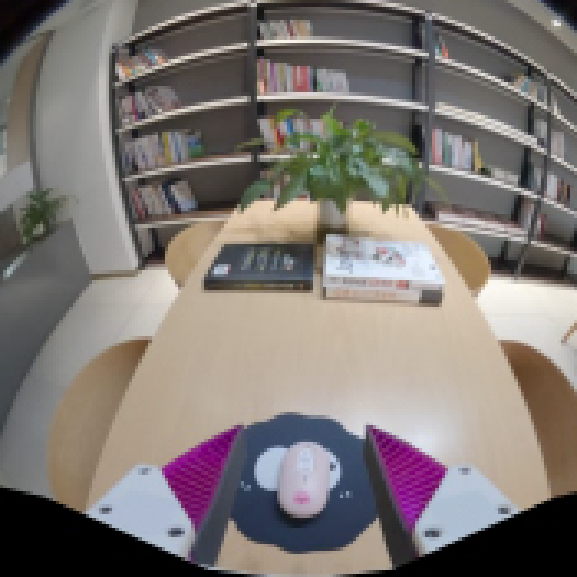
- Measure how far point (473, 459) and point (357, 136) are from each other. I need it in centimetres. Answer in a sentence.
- The actual distance between point (473, 459) and point (357, 136) is close to 78.1 centimetres.
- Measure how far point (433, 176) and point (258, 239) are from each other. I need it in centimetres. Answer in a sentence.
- The actual distance between point (433, 176) and point (258, 239) is close to 182.4 centimetres.
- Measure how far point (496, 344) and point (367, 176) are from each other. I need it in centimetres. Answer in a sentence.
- The actual distance between point (496, 344) and point (367, 176) is close to 44.6 centimetres.
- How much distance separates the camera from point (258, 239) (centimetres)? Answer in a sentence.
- The camera sees point (258, 239) at a depth of 85.9 centimetres.
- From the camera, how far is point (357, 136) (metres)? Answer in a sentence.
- The depth of point (357, 136) is 0.702 metres.
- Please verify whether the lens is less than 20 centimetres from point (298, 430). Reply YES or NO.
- NO
